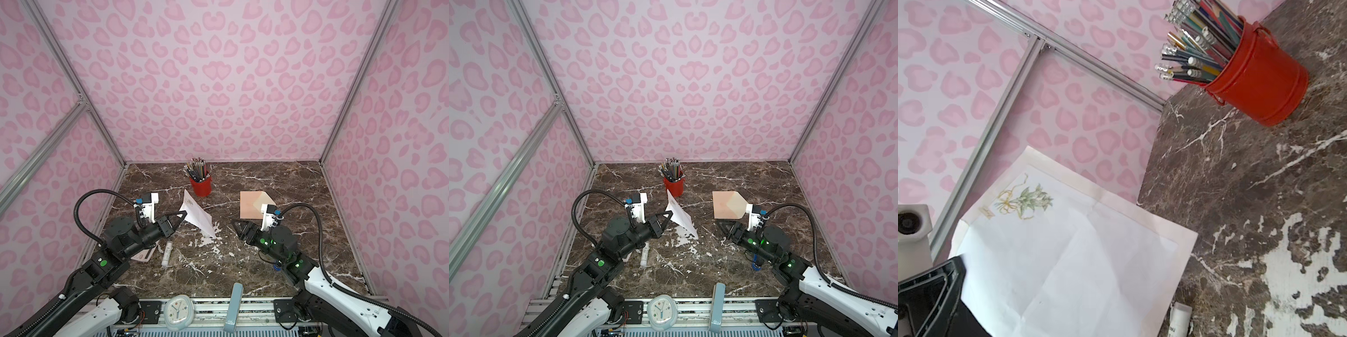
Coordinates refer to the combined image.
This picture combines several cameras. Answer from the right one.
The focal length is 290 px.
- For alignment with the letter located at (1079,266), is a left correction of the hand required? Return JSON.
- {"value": true}
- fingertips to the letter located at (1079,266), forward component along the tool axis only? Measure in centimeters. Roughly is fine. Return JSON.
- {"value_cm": 9}
